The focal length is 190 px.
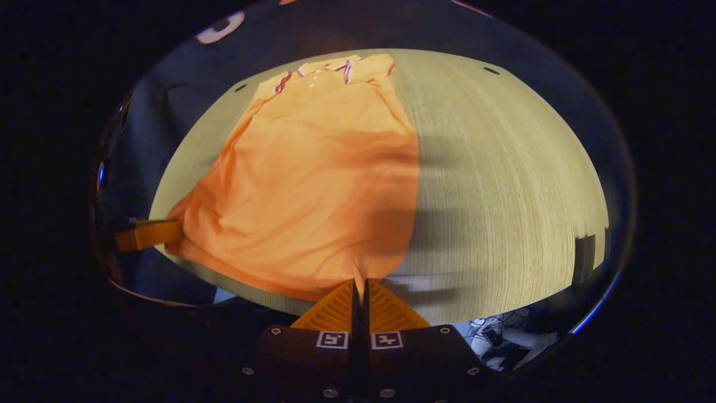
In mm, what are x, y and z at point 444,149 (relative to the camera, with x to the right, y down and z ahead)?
(90, -62, 170)

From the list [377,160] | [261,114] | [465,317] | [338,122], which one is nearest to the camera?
[465,317]

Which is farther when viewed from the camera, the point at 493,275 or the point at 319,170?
the point at 319,170

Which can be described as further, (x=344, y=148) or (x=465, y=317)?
(x=344, y=148)

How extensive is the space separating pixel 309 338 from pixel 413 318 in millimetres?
59

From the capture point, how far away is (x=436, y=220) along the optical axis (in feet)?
0.465

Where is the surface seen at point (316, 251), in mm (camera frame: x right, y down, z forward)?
(-34, 46, 143)

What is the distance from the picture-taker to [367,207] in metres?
0.153

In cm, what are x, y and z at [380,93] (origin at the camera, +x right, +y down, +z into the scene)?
(3.1, -17.3, 21.6)

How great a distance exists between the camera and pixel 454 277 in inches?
4.68

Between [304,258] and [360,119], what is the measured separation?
17.8 cm

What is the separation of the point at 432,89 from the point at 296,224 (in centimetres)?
29.8

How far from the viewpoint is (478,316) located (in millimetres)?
98

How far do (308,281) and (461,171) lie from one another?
0.589 ft

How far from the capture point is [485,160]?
15.7 centimetres

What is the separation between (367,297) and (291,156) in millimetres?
171

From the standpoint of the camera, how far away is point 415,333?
0.200 feet

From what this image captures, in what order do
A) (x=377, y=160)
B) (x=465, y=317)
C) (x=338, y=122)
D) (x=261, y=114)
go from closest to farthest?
1. (x=465, y=317)
2. (x=377, y=160)
3. (x=338, y=122)
4. (x=261, y=114)

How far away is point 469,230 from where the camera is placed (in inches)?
5.20

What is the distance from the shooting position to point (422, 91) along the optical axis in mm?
224

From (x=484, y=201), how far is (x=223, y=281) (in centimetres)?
29.3

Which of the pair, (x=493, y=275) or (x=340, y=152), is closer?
(x=493, y=275)

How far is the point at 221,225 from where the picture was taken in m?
0.162
